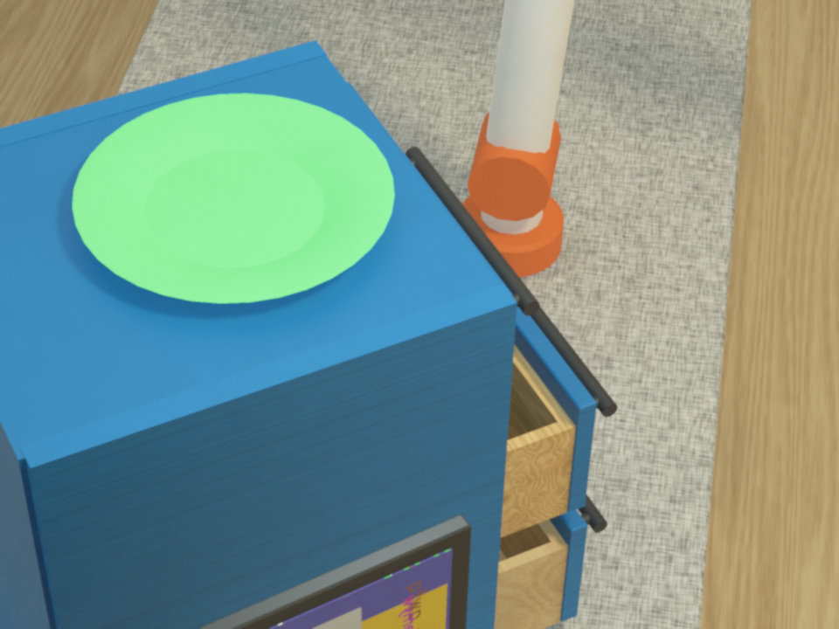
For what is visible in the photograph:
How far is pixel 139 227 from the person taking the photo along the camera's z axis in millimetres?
1074

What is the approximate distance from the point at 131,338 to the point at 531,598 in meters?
0.391

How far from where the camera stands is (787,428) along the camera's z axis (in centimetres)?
258.2

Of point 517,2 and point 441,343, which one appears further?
point 517,2

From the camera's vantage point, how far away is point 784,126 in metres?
3.037

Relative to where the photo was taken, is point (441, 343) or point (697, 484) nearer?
point (441, 343)

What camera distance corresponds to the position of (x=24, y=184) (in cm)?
110.8

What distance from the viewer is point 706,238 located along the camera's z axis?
163.1cm

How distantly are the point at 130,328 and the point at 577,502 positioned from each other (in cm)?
34.6

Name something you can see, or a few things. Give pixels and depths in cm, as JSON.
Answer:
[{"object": "plate", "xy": [233, 198], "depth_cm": 109.6}]

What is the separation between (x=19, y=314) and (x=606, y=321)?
63.6 cm

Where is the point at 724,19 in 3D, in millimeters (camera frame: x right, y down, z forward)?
(287, -278, 1853)

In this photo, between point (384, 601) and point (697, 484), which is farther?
point (697, 484)

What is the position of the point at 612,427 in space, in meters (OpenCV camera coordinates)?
(0.145, 0.085, 1.477)

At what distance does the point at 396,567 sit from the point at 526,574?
1.605 ft

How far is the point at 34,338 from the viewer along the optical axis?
1.021 meters

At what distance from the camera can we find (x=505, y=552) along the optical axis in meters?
1.359

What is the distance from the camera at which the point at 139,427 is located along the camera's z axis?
3.203 ft
